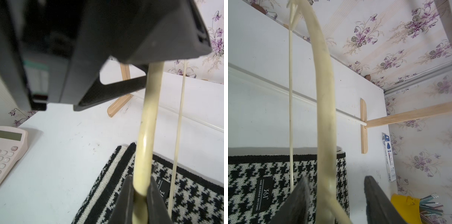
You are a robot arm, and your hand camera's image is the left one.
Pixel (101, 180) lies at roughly 27.8 cm from the camera.
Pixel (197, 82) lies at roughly 43.1 cm from the camera.
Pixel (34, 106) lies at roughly 8.1 cm from the camera.
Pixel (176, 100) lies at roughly 39.9 cm from the camera.
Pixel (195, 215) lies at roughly 5.3 cm from the camera.
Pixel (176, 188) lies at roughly 7.3 cm from the camera.
